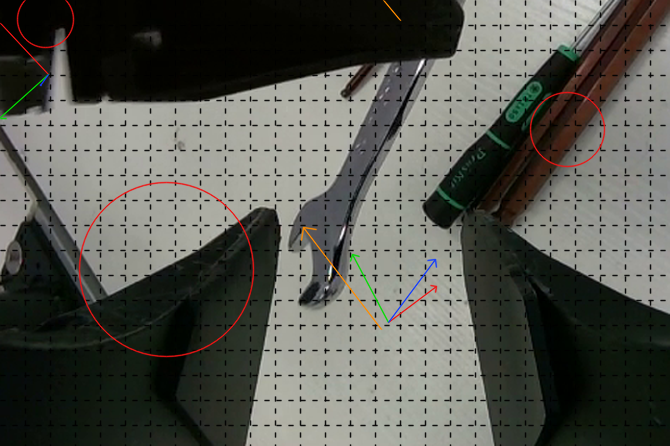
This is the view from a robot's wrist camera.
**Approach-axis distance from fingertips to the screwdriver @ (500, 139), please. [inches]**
3.3

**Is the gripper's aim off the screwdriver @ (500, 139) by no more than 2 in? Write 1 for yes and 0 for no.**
0

